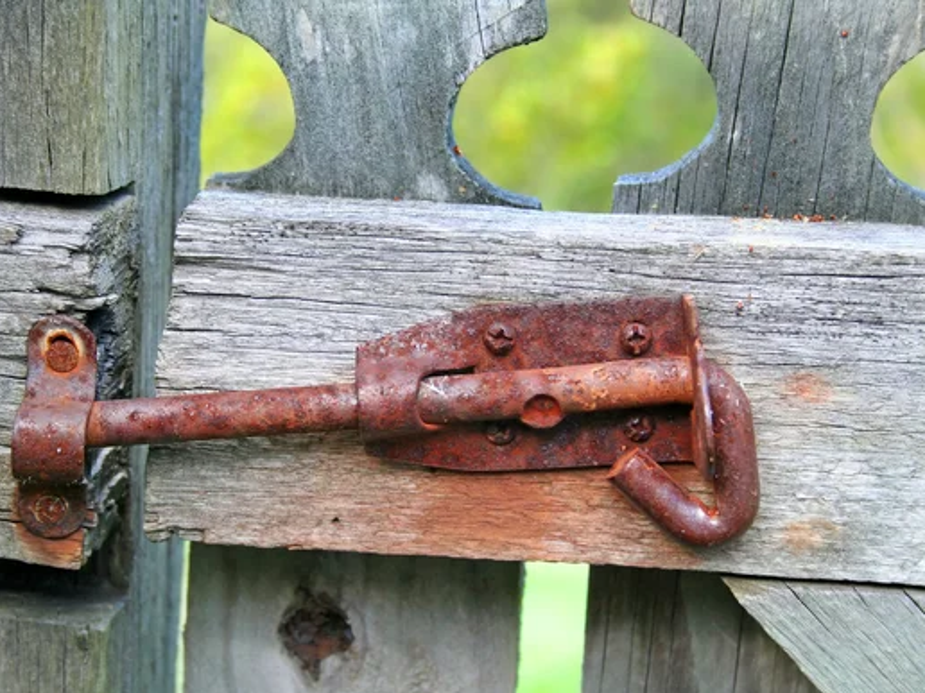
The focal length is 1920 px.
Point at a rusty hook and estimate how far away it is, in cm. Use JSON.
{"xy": [723, 473], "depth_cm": 51.2}
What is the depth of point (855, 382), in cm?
51.6
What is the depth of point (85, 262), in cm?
51.8
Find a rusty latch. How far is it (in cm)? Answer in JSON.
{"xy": [443, 409], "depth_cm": 50.8}
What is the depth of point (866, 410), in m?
0.518
